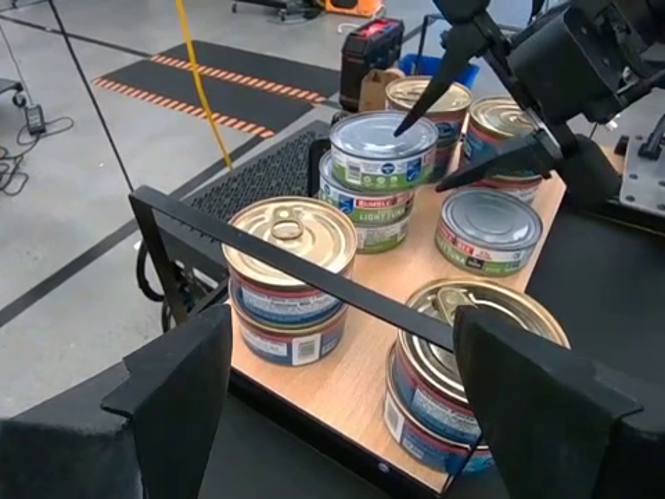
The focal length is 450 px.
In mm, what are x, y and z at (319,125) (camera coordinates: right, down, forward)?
(-38, -344, 1251)

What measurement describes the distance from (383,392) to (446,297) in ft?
0.282

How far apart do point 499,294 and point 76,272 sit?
1.640 metres

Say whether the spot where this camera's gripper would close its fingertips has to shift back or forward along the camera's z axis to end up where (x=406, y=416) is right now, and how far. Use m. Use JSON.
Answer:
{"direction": "forward", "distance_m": 0.134}

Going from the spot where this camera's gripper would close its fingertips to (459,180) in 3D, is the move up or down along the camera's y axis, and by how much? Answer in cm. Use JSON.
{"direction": "up", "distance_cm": 7.1}

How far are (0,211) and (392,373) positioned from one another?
212.1 cm

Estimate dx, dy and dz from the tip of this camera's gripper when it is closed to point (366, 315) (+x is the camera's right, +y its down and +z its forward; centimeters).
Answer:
(2.3, 3.1, 23.9)

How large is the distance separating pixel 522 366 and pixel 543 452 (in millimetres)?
14

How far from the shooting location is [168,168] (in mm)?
2065

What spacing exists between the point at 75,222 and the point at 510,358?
6.553 feet

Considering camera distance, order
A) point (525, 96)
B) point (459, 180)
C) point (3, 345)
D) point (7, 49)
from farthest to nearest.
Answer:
point (7, 49) > point (3, 345) > point (459, 180) > point (525, 96)

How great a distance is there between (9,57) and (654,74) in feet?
12.837

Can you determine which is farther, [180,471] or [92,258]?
[92,258]

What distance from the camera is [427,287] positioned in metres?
0.262

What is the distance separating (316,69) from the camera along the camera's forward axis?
297.6cm

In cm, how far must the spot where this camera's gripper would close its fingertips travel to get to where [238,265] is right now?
16.9

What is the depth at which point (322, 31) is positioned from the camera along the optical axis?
3.554 m

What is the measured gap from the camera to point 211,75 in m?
2.877

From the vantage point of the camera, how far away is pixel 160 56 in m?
3.143

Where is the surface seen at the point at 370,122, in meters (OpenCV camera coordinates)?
(0.032, -0.108, 0.388)

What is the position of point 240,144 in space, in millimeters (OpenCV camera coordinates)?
(-463, -523, 2228)

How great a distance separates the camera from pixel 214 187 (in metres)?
1.006

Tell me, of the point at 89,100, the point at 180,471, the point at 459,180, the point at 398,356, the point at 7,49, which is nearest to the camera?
the point at 180,471

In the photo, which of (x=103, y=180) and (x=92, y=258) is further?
(x=103, y=180)

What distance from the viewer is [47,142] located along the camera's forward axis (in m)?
2.223

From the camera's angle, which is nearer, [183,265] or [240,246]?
[240,246]

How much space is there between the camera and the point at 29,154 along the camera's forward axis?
2126mm
